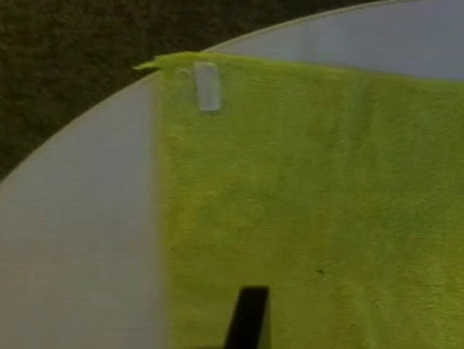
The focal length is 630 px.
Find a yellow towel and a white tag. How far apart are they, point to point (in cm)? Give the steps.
Yellow towel: pixel (419, 199), depth ~ 48.3 cm
White tag: pixel (206, 75), depth ~ 49.3 cm
Offset in the image plane ~ 19.2 cm
Depth offset = 49.3 - 48.3 = 1.0 cm
Distance = sqrt(offset in the image plane**2 + depth offset**2) = sqrt(19.2**2 + 1.0**2) = 19.2 cm
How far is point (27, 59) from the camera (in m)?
1.378
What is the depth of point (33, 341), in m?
0.629
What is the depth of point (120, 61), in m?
1.317
